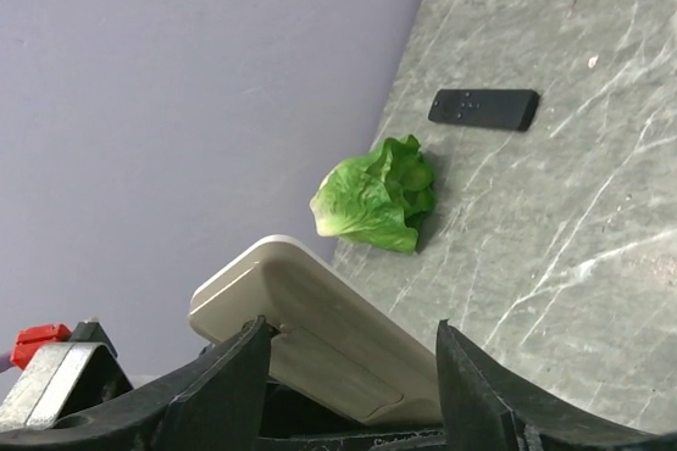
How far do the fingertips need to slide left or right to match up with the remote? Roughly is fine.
right 5 in
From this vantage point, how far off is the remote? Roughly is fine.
about 19 in
